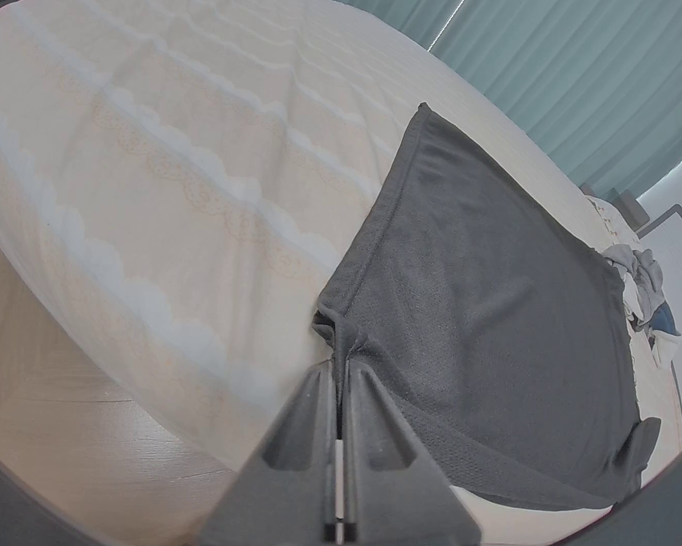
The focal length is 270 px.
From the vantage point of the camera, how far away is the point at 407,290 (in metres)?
0.16

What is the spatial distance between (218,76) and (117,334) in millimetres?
201

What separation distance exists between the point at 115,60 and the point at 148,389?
0.749 feet

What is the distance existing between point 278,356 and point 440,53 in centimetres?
174.7

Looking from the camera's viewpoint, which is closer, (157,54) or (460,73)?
(157,54)

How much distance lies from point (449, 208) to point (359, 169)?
93 mm

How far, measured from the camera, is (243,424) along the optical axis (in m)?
0.10

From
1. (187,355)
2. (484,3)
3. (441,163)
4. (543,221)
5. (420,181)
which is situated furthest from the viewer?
(484,3)

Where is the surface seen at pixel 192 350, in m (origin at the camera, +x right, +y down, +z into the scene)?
(-0.060, 0.033, 0.099)

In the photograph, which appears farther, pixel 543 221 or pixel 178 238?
pixel 543 221

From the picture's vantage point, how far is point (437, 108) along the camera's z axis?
0.40m

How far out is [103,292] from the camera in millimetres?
91

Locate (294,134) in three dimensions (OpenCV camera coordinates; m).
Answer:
(-0.035, -0.102, 0.178)

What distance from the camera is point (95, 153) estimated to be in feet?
0.33

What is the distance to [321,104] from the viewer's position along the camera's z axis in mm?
216

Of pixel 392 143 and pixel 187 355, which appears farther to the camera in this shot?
pixel 392 143

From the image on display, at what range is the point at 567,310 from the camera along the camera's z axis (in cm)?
26.4

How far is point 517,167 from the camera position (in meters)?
0.49

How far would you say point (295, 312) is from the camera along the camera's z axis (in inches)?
4.86

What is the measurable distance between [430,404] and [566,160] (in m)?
1.93

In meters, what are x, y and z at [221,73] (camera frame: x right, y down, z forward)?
(-0.101, -0.163, 0.172)

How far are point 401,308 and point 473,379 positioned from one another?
0.216 ft

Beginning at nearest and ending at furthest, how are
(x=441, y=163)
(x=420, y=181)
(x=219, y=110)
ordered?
(x=219, y=110)
(x=420, y=181)
(x=441, y=163)
